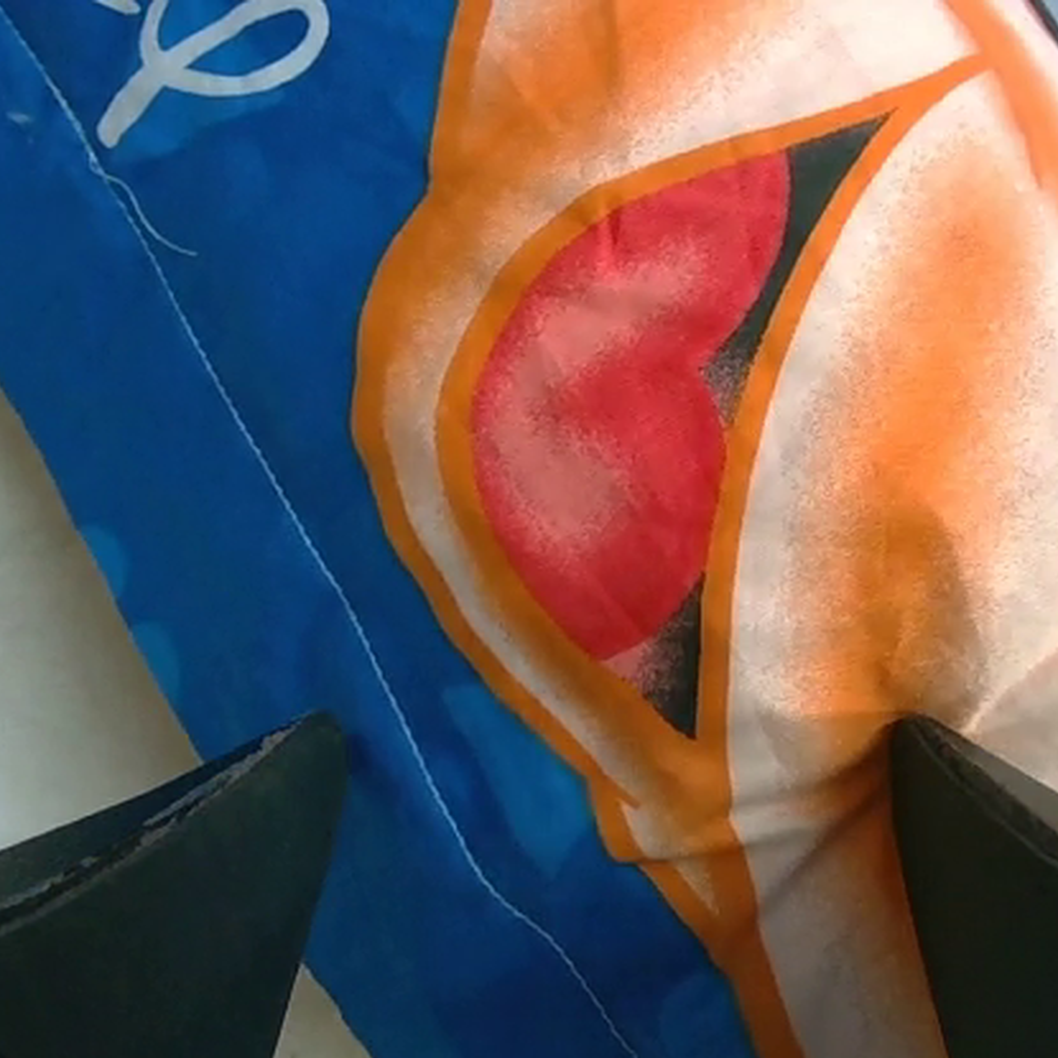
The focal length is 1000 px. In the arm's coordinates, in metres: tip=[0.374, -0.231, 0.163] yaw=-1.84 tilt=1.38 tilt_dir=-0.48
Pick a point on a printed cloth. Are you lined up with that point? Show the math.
Printed cloth: at (862, 511)
Going straight down, the gripper lands at: (616, 728)
Offset right in the picture ≈ 0.007 m
Offset up in the picture ≈ 0.026 m
Picture right, in the arm's axes = (cos(yaw), sin(yaw)) = (cos(-1.84), sin(-1.84)) = (-0.266, -0.964)
Picture up, in the arm's axes = (-sin(yaw), cos(yaw)) = (0.964, -0.266)
Move = offset right * picture right + offset up * picture up = 0.007 * (-0.266, -0.964) + 0.026 * (0.964, -0.266) = (0.023, -0.014) m
Target = tip + move = (0.374, -0.231) + (0.023, -0.014) = (0.397, -0.245) m
Length of the move = sqrt(0.023^2 + (-0.014)^2) = 0.027 m
Lined up (within 0.02 m)? 0.027 >= 0.02, so no
